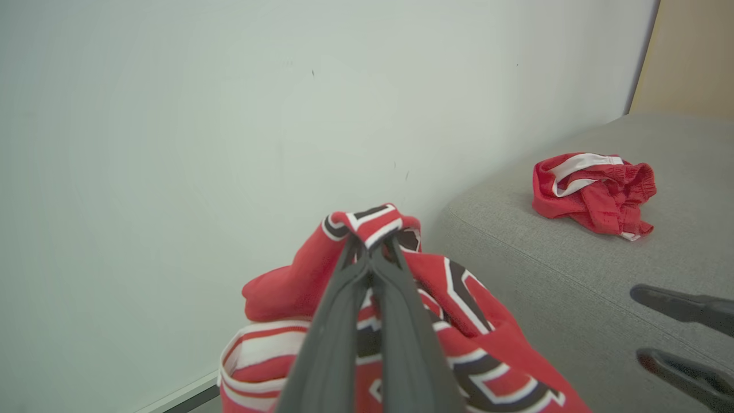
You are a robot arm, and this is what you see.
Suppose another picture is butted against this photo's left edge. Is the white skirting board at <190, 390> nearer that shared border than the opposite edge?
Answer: yes
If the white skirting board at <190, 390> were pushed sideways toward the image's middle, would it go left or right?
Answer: right
